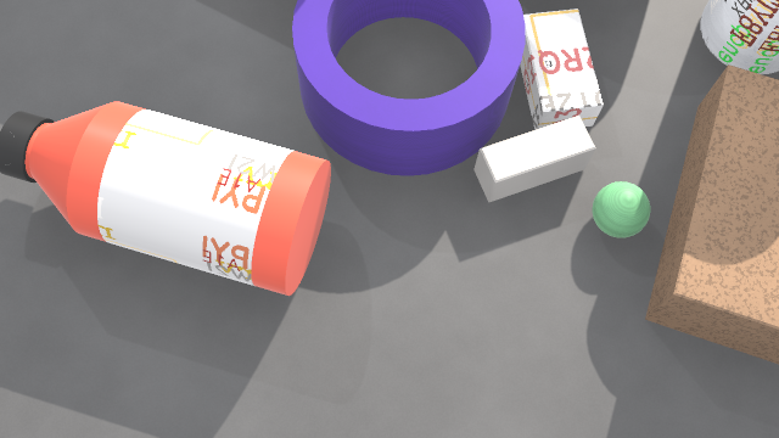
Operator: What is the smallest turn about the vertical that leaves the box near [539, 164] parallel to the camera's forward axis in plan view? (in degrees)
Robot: 66
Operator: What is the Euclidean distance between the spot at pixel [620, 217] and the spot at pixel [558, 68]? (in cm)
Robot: 8.1
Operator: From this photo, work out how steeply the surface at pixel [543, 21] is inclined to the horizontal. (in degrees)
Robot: 0
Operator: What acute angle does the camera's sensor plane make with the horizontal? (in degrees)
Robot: 21
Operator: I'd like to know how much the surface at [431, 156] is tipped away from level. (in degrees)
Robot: 90
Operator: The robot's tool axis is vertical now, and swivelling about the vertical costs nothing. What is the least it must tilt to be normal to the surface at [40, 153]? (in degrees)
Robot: 40
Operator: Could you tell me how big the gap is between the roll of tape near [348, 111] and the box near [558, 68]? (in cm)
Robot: 0.6
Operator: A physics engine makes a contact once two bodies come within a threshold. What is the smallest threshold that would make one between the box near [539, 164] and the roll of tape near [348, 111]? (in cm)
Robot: 0.7
